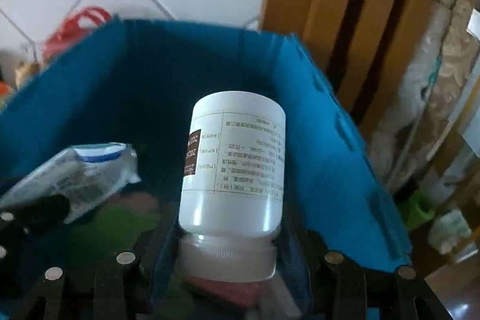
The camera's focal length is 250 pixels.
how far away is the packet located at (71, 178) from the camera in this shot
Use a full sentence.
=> Measured from the camera, the packet located at (71, 178) is 12.5 centimeters away.
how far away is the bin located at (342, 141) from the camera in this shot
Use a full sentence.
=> Measured from the camera, the bin located at (342, 141) is 24.9 centimeters away.
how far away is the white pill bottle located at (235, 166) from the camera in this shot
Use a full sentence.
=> Measured from the camera, the white pill bottle located at (235, 166) is 9.4 centimeters away.
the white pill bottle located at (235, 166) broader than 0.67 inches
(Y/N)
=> Y
